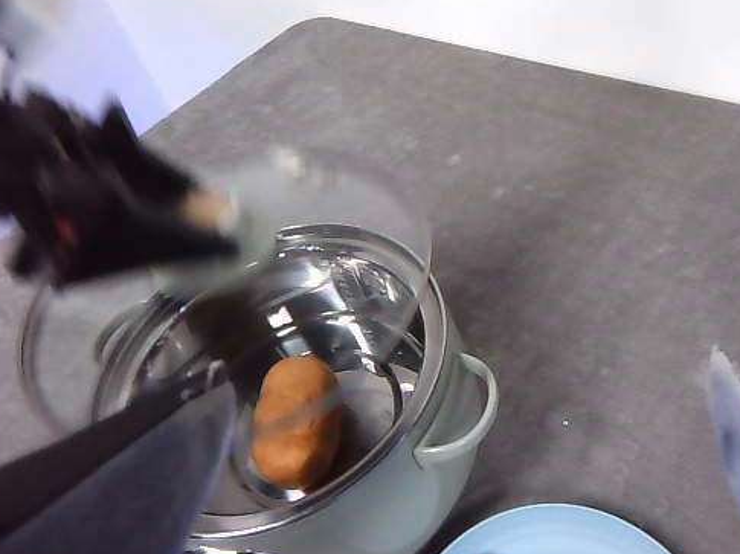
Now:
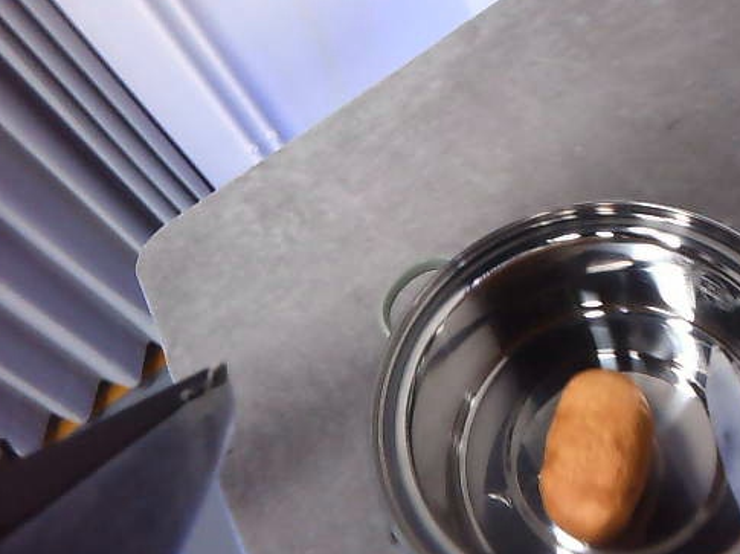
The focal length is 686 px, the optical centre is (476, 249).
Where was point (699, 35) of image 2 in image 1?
[364, 112]
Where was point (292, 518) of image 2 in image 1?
out of view
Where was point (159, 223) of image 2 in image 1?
out of view
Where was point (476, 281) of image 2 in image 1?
[183, 307]
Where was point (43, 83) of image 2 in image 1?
out of view
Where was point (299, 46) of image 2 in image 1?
out of view
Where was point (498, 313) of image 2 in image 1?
[205, 336]
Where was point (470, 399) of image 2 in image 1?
hidden
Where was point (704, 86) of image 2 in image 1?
[371, 148]
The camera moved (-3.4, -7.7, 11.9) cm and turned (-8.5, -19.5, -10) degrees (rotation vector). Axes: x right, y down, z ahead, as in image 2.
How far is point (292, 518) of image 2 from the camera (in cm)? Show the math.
Same point in image 1: out of view, so can't triangulate
Estimated depth ≈ 49.9 cm
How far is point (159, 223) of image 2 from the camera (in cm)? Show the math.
Same point in image 1: out of view, so can't triangulate
Estimated depth ≈ 145.0 cm
